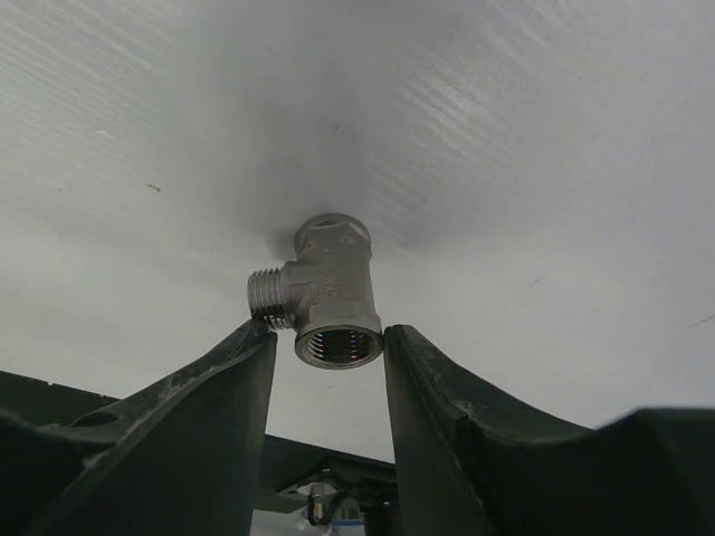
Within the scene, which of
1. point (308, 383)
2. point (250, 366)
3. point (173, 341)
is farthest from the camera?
point (308, 383)

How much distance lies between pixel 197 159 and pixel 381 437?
232mm

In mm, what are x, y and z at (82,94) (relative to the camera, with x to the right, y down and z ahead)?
(-70, -44, 119)

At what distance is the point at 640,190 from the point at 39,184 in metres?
0.189

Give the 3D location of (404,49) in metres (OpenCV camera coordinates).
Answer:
(0.012, -0.053, 0.118)

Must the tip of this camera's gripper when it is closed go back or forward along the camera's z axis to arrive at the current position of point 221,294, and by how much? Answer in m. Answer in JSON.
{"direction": "forward", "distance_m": 0.036}

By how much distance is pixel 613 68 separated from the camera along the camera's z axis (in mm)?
127

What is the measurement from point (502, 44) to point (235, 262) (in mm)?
109

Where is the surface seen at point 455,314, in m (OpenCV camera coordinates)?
(0.041, 0.020, 0.207)

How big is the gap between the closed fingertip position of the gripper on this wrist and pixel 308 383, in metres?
0.107

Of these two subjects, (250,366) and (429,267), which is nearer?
(250,366)

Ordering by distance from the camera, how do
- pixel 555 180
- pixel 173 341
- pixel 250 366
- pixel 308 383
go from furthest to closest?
pixel 308 383, pixel 173 341, pixel 555 180, pixel 250 366

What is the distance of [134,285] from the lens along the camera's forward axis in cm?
17.7

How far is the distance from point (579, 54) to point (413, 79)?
42 millimetres

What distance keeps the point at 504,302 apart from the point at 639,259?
0.052 m

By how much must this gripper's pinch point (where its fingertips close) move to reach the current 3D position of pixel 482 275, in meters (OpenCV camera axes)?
(0.057, -0.015, 0.039)

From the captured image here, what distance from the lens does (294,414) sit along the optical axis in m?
0.274

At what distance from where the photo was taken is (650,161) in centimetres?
15.1

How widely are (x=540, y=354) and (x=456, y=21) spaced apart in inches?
6.82

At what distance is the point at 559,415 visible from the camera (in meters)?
0.300

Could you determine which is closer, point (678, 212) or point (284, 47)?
point (284, 47)

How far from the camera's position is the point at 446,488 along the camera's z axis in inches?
2.70

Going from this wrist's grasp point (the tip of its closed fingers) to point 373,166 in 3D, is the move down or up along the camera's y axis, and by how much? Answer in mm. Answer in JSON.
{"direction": "up", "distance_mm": 48}

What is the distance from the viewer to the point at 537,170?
0.493 ft

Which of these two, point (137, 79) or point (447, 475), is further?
point (137, 79)

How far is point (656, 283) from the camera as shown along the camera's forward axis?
20.1 centimetres

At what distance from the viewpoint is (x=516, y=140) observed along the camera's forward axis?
0.141 metres
